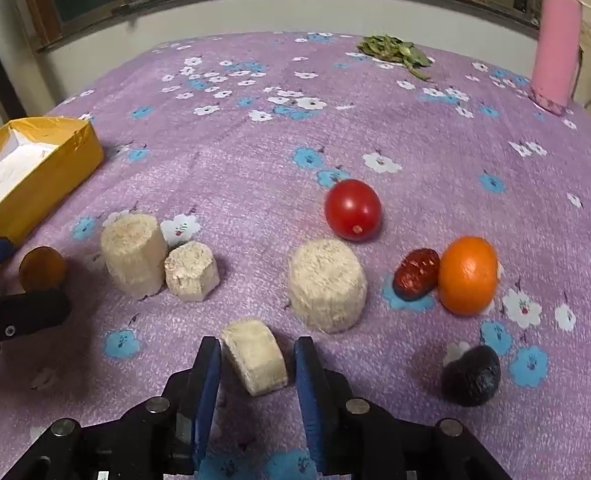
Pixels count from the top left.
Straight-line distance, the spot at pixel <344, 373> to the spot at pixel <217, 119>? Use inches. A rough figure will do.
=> 9 in.
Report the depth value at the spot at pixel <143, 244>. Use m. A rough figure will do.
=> 0.13 m.
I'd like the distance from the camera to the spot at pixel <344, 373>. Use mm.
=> 118 mm.
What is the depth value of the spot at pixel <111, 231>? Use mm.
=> 134 mm.
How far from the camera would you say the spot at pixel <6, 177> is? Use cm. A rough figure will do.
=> 25 cm.
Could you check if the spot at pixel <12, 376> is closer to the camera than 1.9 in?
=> No.
